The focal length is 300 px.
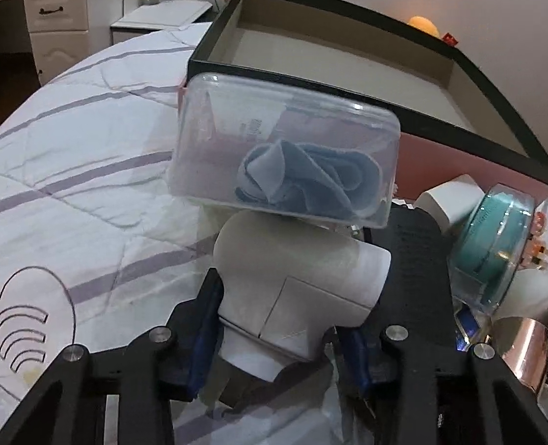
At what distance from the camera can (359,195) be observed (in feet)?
0.221

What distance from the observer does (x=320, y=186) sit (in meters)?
0.067

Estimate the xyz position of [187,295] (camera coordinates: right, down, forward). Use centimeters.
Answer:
(-3.5, 3.0, 11.7)

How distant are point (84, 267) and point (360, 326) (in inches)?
4.33

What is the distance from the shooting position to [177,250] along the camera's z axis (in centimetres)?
12.7

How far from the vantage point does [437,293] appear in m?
0.112

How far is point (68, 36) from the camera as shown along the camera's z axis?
0.701 m

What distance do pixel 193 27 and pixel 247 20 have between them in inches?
2.39

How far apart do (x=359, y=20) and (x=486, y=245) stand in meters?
0.292

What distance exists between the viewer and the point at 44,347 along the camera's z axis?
0.086m

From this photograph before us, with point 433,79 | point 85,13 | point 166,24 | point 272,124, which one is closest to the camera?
point 272,124

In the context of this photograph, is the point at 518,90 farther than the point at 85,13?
Yes

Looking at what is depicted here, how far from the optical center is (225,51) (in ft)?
0.710

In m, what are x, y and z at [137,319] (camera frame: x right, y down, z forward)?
(-0.053, 0.039, 0.106)

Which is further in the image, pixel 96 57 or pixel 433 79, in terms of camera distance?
pixel 433 79

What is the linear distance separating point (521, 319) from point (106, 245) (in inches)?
7.97

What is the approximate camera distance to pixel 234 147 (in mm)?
63

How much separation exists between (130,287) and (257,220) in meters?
0.063

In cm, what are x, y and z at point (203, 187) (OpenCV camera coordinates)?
(-1.5, -0.8, 6.4)

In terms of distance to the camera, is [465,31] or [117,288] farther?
[465,31]

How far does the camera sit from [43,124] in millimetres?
145

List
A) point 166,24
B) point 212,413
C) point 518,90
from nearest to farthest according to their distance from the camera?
1. point 212,413
2. point 166,24
3. point 518,90
